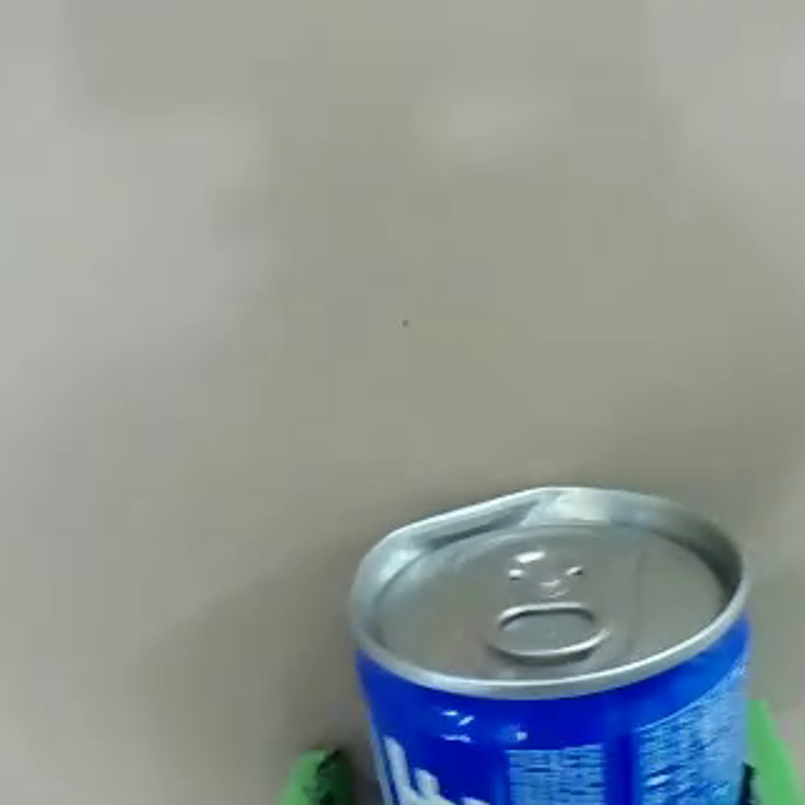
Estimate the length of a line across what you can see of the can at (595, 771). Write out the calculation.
Actual span ≈ 4.7 cm
Edges: (386, 798), (741, 754)
Span in pixels = √((741 - 386)² + (798 - 754)²) = 358 px
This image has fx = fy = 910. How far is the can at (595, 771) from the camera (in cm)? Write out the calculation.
Depth = focal length · actual span / span in pixels = 910 · 4.7 / 358 = 11.9 cm
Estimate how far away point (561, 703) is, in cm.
9.9
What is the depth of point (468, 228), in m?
0.120
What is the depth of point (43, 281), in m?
0.108
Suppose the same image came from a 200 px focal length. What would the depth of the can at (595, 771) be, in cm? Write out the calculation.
Depth = focal length · actual span / span in pixels = 200 · 4.7 / 358 = 2.6 cm
